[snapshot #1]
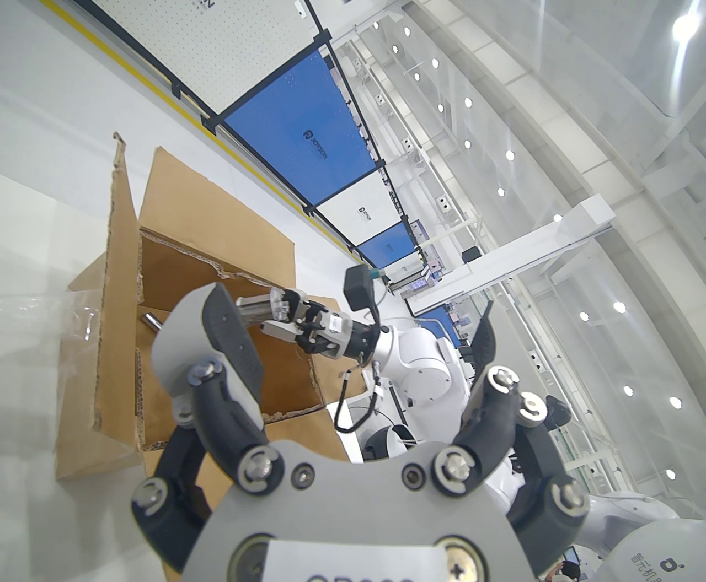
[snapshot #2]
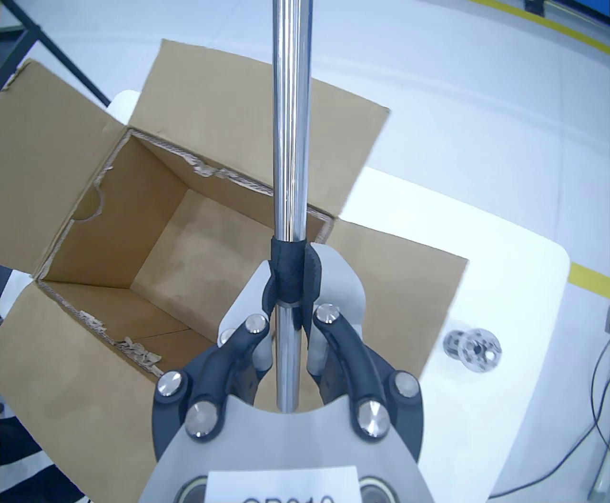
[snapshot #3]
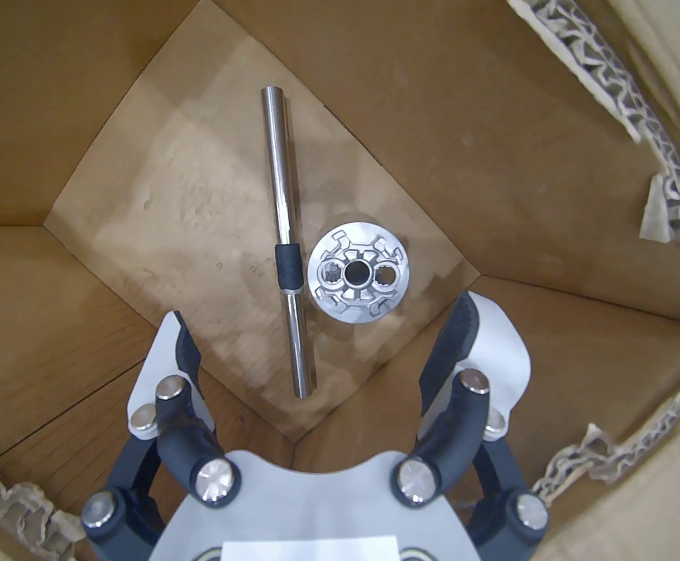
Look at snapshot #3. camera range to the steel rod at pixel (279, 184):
18.6 cm
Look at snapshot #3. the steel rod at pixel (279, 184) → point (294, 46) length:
8.1 cm
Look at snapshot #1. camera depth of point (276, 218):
251.7 cm
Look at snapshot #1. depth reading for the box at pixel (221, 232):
39.5 cm
